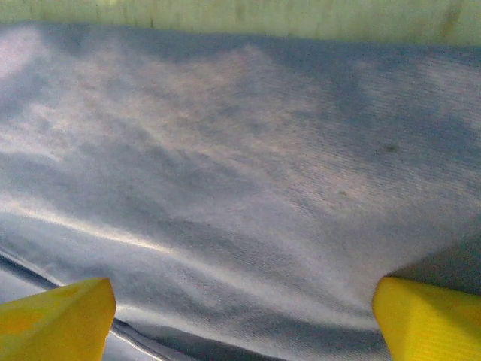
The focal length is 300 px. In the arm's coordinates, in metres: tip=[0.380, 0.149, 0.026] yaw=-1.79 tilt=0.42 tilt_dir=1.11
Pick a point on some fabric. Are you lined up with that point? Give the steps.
Fabric: pixel (244, 180)
Going straight down, the gripper lands at: (263, 264)
Error right in the picture ~ -0.007 m
Error up in the picture ~ 0.032 m
Picture right, in the arm's axes = (cos(yaw), sin(yaw)) = (cos(-1.79), sin(-1.79)) = (-0.217, -0.976)
Picture up, in the arm's axes = (-sin(yaw), cos(yaw)) = (0.976, -0.217)
Move = error right * picture right + error up * picture up = -0.007 * (-0.217, -0.976) + 0.032 * (0.976, -0.217) = (0.033, 0.000) m
Target = tip + move = (0.380, 0.149) + (0.033, 0.000) = (0.413, 0.149) m
Length of the move = sqrt(0.033**2 + 0.000**2) = 0.033 m
Lined up (within 0.02 m)? 0.033 >= 0.02, so no
